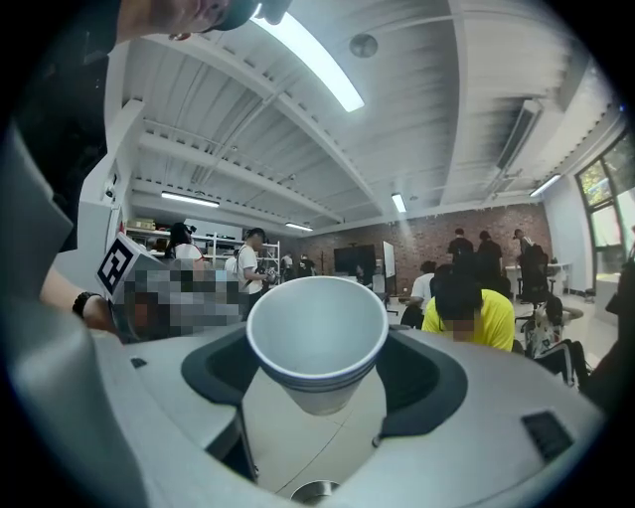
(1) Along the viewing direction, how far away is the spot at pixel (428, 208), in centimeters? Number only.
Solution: 371
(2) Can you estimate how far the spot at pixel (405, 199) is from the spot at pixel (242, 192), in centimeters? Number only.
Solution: 426
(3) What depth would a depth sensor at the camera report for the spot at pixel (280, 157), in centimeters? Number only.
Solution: 217
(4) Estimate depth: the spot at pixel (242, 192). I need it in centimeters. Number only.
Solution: 319
